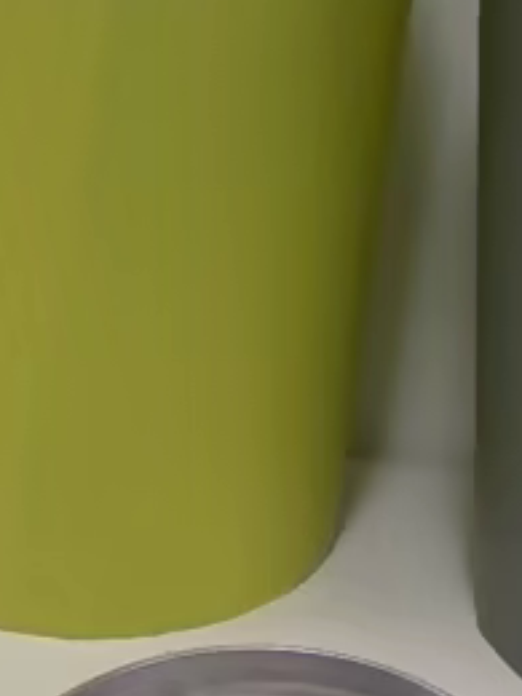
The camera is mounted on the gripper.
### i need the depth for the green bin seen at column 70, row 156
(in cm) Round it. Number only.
26

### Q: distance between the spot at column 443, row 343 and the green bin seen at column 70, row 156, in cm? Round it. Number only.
21

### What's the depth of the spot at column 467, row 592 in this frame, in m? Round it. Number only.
0.34

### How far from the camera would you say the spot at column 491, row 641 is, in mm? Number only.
303

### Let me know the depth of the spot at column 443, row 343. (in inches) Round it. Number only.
17

